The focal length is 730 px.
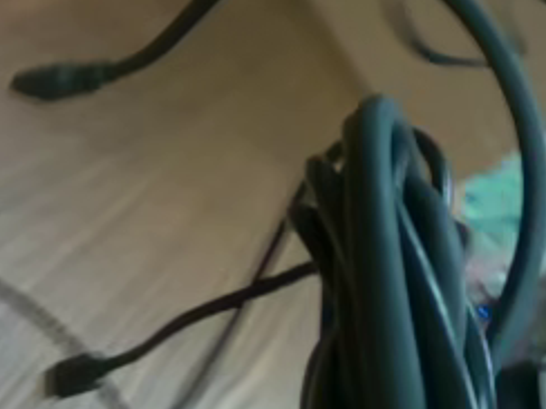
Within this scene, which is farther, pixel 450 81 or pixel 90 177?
pixel 450 81

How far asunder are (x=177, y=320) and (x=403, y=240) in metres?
0.390

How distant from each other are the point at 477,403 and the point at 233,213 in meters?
0.487

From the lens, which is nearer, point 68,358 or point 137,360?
point 68,358

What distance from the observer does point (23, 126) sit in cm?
42.5

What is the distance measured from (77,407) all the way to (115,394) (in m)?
0.025

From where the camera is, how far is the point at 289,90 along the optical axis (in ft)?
2.367

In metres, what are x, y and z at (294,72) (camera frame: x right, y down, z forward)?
(0.024, -0.134, 0.750)

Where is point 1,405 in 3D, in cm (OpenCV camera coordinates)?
(-11.3, 8.7, 34.2)

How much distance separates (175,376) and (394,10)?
583mm

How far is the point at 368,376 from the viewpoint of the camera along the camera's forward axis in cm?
6.4

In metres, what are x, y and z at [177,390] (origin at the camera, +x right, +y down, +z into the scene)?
(-0.051, 0.104, 0.427)

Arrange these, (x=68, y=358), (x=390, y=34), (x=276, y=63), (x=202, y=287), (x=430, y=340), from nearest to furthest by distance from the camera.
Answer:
(x=430, y=340), (x=68, y=358), (x=202, y=287), (x=276, y=63), (x=390, y=34)

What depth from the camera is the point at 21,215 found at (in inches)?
15.60

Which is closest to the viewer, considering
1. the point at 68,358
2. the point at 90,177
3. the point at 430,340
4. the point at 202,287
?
the point at 430,340

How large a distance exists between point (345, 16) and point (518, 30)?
21.0cm

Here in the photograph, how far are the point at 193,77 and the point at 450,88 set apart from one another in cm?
41.5

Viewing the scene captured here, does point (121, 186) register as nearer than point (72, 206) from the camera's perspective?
No

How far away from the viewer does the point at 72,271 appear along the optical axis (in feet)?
1.332

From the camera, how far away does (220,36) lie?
652 mm

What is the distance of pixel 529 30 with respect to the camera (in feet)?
2.734

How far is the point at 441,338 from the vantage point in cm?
6.8

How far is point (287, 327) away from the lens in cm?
54.0
